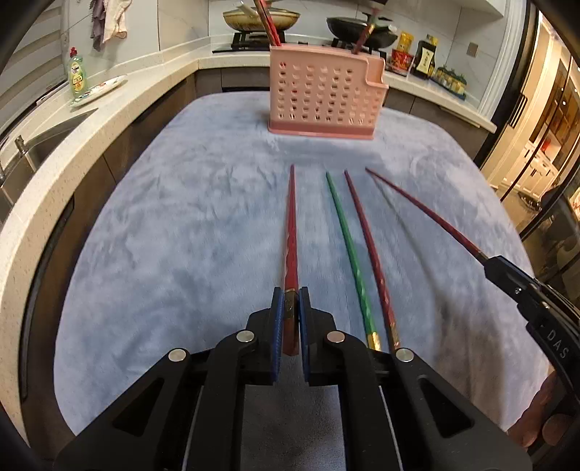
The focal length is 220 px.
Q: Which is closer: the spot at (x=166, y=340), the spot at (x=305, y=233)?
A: the spot at (x=166, y=340)
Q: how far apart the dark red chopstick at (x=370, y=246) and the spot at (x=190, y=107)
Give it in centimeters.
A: 46.5 centimetres
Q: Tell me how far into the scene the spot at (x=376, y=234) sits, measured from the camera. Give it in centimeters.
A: 22.7 centimetres
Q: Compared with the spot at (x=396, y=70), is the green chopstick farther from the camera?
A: no
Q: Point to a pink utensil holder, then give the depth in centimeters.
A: (x=324, y=96), 28.1 centimetres
